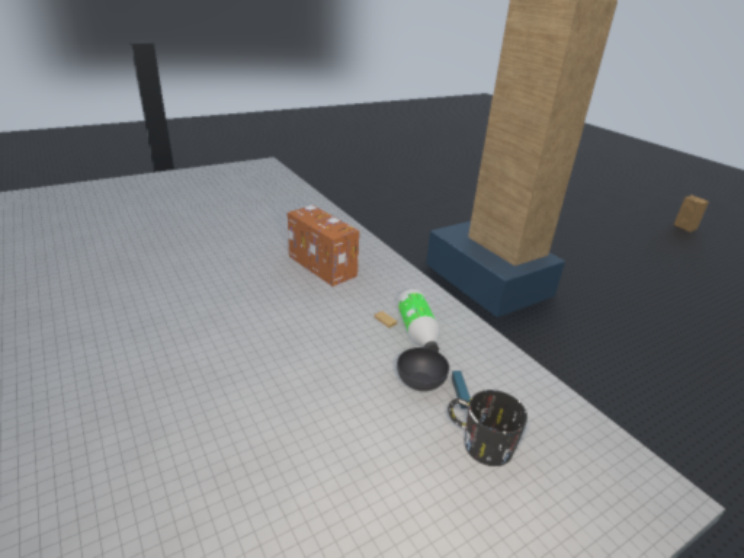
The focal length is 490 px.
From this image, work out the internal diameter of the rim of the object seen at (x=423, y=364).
10.1 centimeters

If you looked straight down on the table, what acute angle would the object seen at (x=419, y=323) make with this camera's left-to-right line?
80 degrees

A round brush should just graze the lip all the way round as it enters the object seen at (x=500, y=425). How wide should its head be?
9.2 centimeters

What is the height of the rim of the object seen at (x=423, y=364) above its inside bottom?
4.4 centimeters

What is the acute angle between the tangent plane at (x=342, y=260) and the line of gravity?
0 degrees

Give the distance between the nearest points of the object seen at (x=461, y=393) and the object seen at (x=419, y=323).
5.5 centimeters

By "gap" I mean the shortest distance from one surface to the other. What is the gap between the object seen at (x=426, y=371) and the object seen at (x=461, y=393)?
1.5 centimeters

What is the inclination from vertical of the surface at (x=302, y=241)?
0 degrees

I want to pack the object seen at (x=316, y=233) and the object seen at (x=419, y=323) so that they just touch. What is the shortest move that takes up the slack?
18.4 centimeters

